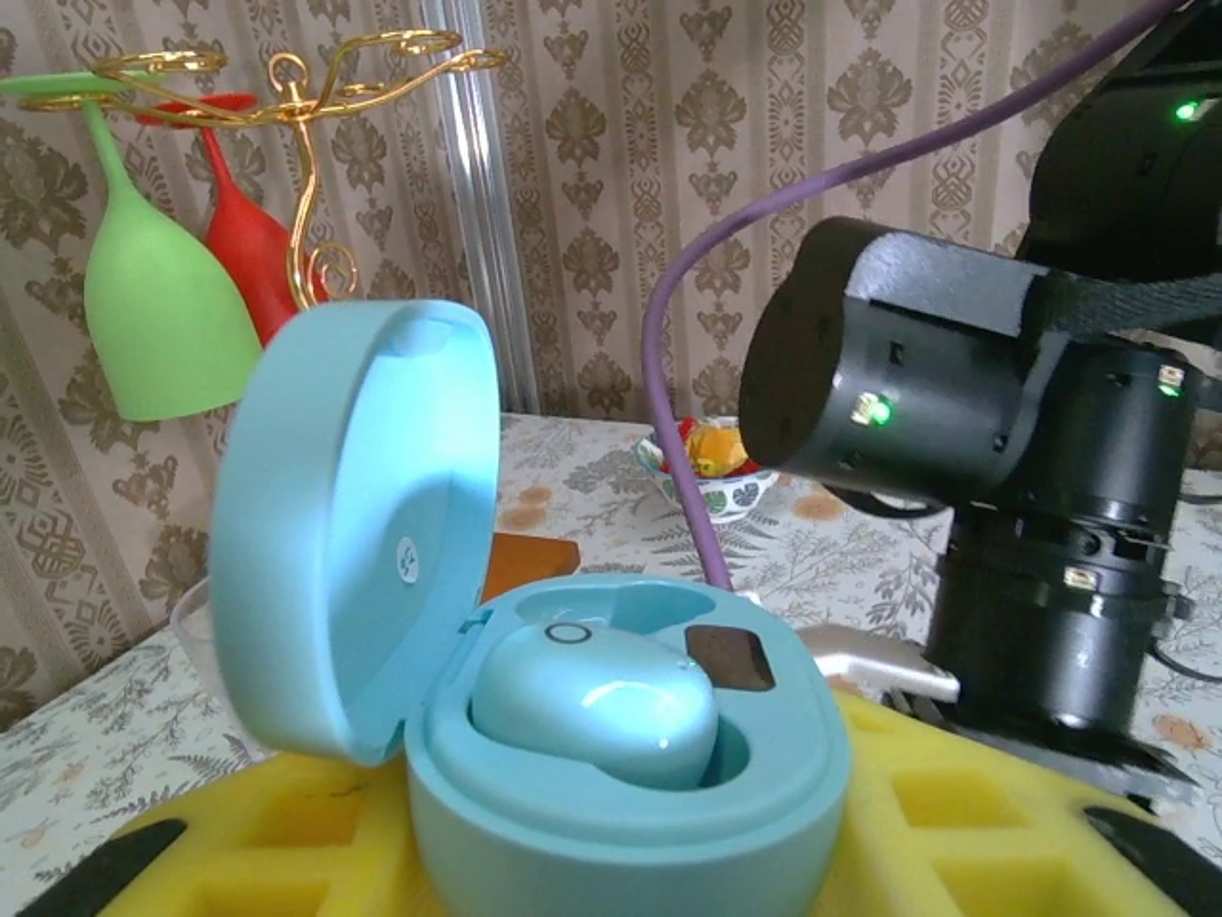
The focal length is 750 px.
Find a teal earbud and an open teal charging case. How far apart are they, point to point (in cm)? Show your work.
Teal earbud: pixel (592, 703), depth ~ 5.8 cm
Open teal charging case: pixel (631, 803), depth ~ 5.2 cm
Offset across the image ~ 0.6 cm
Depth offset = 5.8 - 5.2 = 0.6 cm
Distance = sqrt(offset across the image**2 + depth offset**2) = sqrt(0.6**2 + 0.6**2) = 0.8 cm
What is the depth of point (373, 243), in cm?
69.6
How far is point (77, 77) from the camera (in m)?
0.341
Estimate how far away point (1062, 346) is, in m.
0.196
